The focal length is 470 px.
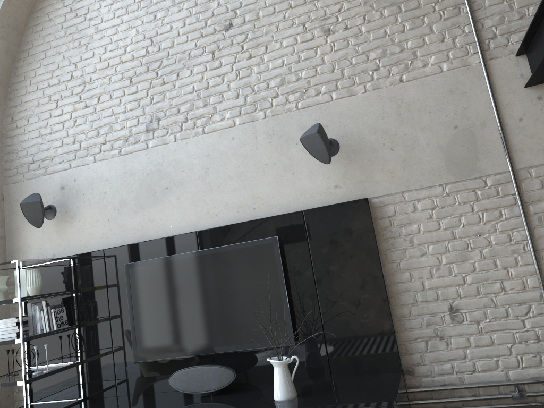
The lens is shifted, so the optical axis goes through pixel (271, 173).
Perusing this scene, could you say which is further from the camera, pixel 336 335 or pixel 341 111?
pixel 341 111

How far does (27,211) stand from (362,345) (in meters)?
2.94

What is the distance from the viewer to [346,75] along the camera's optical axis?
3.59 m

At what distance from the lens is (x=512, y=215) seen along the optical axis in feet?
10.2

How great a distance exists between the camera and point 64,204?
425cm

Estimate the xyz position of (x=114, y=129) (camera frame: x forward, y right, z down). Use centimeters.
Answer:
(419, -140, -39)

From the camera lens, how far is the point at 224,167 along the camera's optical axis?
12.5 ft

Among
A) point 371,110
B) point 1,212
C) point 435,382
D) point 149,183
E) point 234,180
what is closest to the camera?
point 435,382

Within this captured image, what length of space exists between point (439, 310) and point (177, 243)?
2.00 meters

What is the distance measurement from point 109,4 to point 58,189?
1785 millimetres

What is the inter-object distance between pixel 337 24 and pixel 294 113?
778mm

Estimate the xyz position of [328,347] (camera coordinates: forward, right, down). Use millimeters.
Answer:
(3271, 390, 1212)

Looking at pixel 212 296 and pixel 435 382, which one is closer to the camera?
pixel 435 382

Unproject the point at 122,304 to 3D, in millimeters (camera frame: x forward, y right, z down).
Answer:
(3824, -1216, 1067)

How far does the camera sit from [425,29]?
11.3 feet

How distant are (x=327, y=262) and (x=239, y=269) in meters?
0.66

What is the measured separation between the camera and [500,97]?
322cm

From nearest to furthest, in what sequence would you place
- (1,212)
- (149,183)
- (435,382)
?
(435,382)
(149,183)
(1,212)

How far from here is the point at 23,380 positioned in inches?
131

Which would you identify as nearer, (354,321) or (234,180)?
(354,321)

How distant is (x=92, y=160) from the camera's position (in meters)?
4.22

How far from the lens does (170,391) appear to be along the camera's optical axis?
3595 millimetres

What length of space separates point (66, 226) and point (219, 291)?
166 cm
